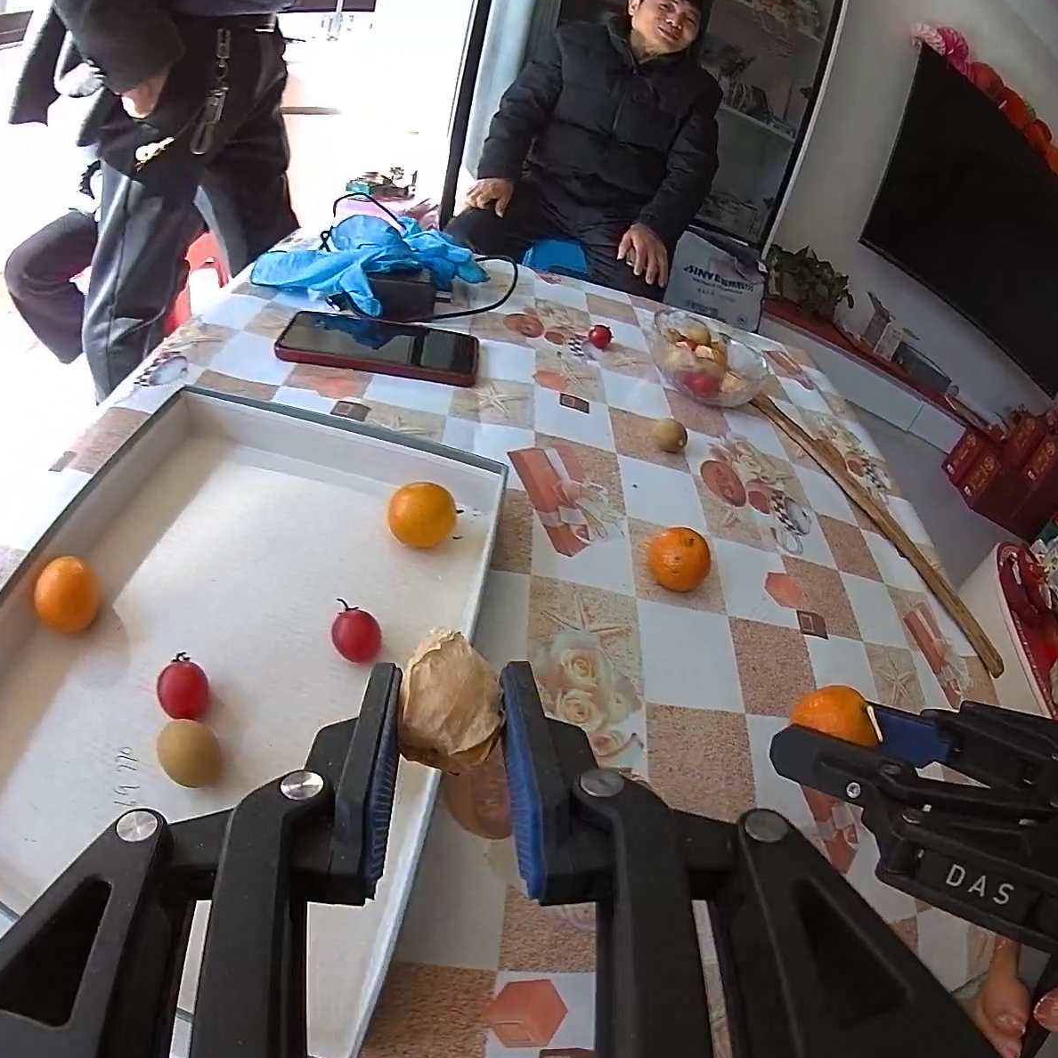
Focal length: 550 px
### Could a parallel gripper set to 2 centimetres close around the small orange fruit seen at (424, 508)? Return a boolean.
False

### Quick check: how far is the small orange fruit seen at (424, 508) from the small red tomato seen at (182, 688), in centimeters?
Best guess: 14.4 centimetres.

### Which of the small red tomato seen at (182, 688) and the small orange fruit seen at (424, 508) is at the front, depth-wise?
The small red tomato is nearer.

